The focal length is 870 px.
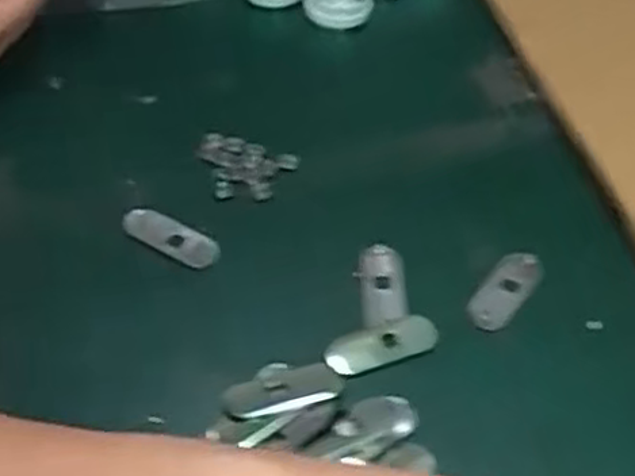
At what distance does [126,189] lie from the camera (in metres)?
0.44

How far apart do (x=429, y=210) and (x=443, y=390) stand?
0.10m

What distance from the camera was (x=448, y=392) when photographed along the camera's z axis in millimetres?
386

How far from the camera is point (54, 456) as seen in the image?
28.2cm

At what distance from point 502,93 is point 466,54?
0.05 metres

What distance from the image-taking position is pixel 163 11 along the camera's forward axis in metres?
0.57

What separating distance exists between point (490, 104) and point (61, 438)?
322 millimetres

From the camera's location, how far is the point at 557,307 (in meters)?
0.41

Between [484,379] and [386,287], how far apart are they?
0.06 meters

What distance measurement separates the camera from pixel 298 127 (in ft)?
1.68

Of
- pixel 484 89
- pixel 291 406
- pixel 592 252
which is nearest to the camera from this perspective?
pixel 291 406

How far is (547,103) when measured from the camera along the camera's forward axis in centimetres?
49.2

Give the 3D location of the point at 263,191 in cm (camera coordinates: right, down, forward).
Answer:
(-2.8, -2.5, 45.0)

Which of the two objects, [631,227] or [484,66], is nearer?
[631,227]

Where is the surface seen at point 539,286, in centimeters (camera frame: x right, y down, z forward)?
(10.5, 2.2, 41.9)

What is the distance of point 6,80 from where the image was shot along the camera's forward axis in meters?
0.50

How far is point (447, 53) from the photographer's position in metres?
0.55

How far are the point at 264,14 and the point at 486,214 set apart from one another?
0.703ft

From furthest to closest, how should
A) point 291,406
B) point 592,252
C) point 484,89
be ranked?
point 484,89
point 592,252
point 291,406

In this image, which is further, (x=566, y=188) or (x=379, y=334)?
(x=566, y=188)

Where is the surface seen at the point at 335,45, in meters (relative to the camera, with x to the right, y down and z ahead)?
(0.011, -0.123, 0.547)

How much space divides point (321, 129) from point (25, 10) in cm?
17.8

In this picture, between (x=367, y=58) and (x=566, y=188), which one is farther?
(x=367, y=58)
